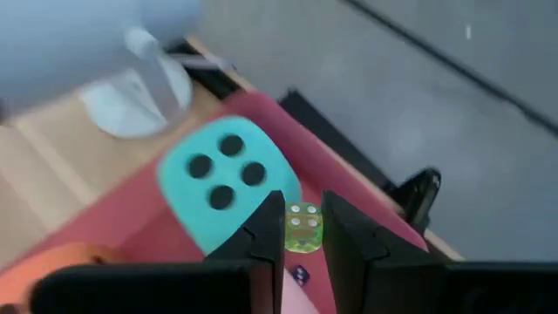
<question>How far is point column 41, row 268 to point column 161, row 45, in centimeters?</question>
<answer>16.1 centimeters</answer>
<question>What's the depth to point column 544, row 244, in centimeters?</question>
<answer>115.0 centimeters</answer>
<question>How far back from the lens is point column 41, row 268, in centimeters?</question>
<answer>15.8 centimeters</answer>
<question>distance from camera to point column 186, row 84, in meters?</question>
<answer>0.296 meters</answer>
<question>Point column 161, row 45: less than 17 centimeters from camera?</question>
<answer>No</answer>
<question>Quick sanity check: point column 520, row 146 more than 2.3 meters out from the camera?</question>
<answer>No</answer>
